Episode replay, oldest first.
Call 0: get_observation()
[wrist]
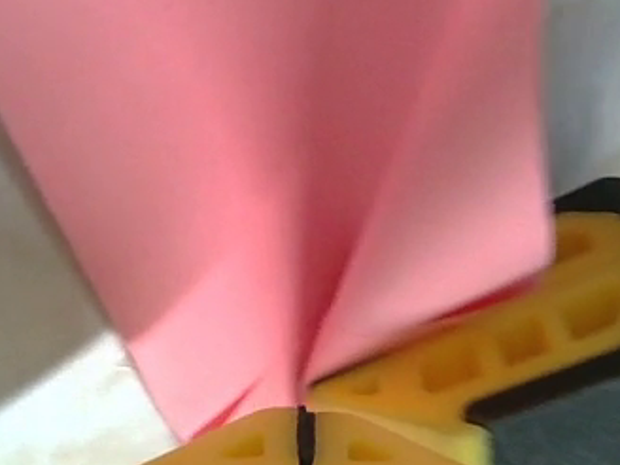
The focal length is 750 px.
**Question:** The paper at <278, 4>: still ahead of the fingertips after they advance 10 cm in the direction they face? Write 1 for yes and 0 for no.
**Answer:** 0

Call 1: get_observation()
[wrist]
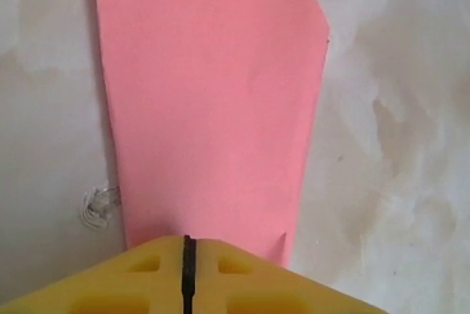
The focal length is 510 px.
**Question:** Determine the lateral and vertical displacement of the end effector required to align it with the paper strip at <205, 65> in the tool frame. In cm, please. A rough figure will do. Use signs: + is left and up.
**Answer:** (0, 3)

